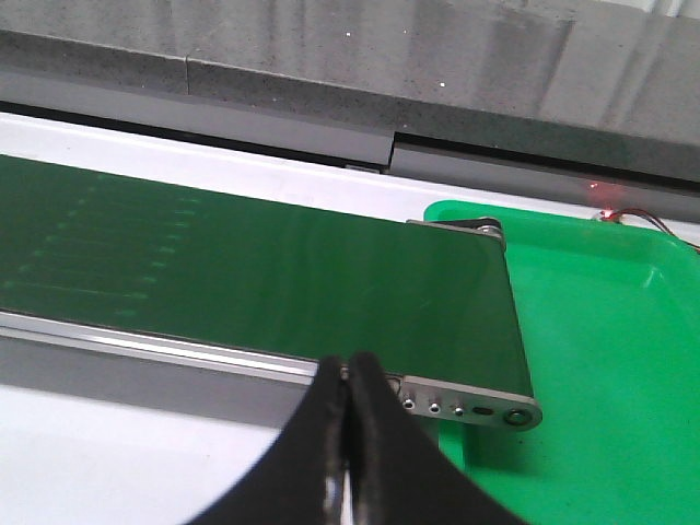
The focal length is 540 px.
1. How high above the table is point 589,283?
around 0.0 inches
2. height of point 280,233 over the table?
around 2.8 inches
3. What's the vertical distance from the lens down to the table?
around 12.4 inches
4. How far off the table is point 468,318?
around 2.8 inches
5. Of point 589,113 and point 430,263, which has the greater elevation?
point 589,113
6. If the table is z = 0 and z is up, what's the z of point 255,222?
around 2.8 inches
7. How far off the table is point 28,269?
around 2.9 inches
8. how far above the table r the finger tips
around 8.6 inches
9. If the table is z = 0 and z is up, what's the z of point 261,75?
around 3.6 inches
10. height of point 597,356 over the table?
around 0.0 inches
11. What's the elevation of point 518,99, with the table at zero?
around 3.7 inches
